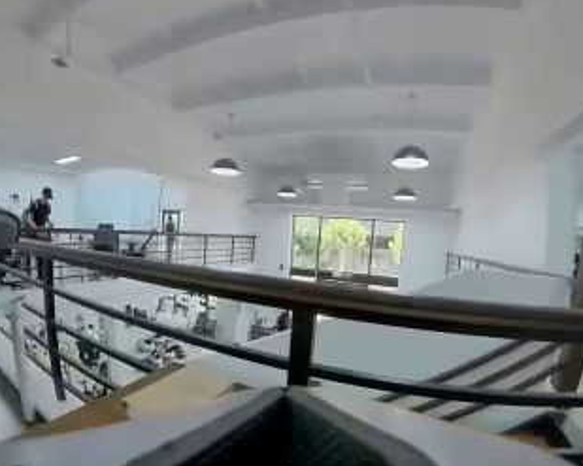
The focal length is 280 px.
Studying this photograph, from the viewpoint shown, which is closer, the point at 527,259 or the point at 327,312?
the point at 327,312

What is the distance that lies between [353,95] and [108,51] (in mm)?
3937

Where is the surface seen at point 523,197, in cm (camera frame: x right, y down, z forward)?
(277.3, -44.7, 285.7)

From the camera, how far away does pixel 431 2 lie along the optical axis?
2312mm

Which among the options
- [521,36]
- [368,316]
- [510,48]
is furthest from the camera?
[510,48]

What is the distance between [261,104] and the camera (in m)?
4.954

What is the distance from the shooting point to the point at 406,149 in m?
3.609

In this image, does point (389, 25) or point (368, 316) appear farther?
point (389, 25)

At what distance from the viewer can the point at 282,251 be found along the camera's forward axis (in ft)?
19.899

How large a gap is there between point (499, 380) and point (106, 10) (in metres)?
5.375

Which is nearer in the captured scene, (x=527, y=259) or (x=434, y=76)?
(x=527, y=259)

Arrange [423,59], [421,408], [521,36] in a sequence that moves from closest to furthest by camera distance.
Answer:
[421,408], [521,36], [423,59]

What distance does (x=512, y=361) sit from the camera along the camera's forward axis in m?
1.605

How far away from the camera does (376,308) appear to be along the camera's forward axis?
638 mm

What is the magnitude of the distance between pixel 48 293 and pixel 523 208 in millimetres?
4411

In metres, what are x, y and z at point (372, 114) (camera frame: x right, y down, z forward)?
(1.513, -2.231, 5.030)

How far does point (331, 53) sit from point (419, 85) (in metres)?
1.406

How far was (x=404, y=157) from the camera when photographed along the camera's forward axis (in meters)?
3.590

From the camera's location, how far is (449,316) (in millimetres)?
578

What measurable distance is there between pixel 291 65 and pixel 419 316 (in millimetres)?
4363

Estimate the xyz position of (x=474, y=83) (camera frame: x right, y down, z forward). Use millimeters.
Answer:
(2623, -2163, 3446)

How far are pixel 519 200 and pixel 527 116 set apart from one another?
1.049 meters

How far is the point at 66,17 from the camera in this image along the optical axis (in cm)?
233.4
